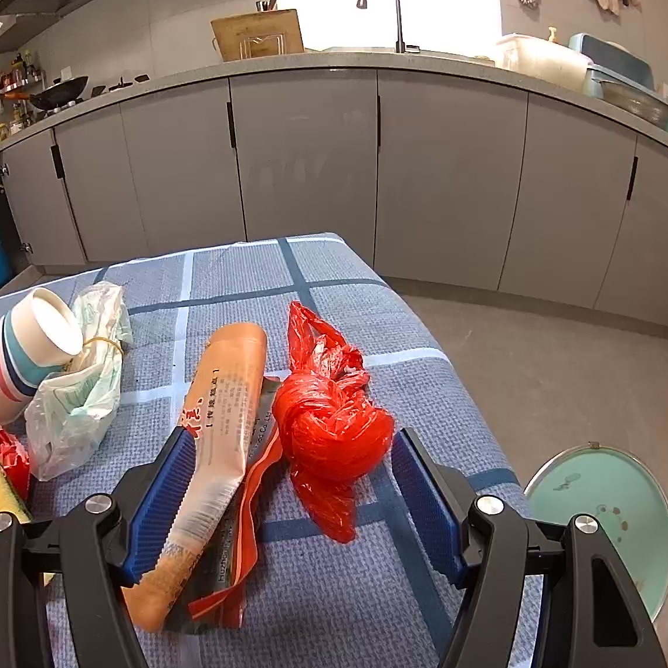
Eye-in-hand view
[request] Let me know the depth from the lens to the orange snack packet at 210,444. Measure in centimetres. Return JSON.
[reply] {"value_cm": 16.4}
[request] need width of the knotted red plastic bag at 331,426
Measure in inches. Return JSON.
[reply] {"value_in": 1.8}
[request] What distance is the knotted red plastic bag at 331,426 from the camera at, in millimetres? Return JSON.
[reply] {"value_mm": 140}
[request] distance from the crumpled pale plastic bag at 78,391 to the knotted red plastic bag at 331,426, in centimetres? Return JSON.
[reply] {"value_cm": 15.0}
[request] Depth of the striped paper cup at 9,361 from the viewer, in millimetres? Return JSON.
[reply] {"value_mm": 171}
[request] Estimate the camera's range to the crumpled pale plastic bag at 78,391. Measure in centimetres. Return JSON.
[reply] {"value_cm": 18.7}
